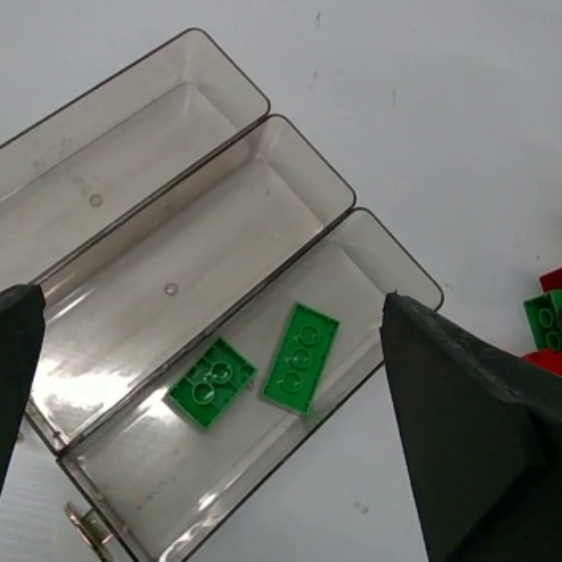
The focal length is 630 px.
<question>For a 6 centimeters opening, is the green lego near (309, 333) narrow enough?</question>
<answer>yes</answer>
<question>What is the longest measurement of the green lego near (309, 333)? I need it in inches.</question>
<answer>2.5 inches</answer>
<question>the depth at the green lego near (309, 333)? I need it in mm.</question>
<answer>401 millimeters</answer>
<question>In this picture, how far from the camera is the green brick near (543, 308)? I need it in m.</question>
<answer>0.430 meters</answer>
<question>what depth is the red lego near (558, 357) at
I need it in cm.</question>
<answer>40.0 centimeters</answer>
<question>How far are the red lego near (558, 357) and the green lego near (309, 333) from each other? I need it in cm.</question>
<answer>16.1 centimeters</answer>
